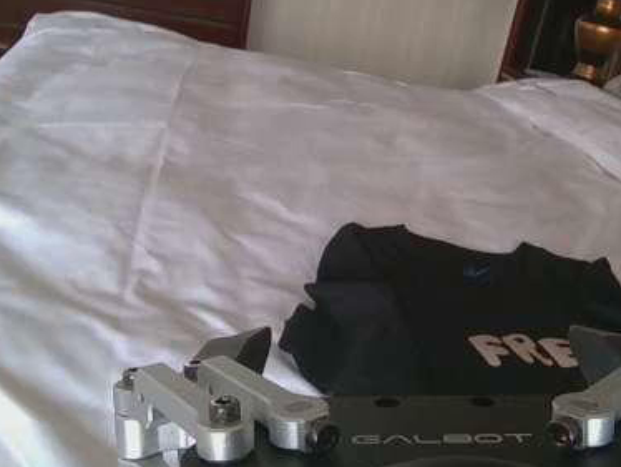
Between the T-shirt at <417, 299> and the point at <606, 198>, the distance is 62.6 centimeters.
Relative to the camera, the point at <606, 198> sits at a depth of 107.9 centimeters.
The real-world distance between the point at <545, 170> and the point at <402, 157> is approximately 29.9 centimeters.
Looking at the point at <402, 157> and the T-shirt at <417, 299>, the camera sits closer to the T-shirt at <417, 299>.
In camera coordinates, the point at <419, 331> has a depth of 56.7 centimeters.
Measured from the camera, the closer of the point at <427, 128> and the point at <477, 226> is the point at <477, 226>.
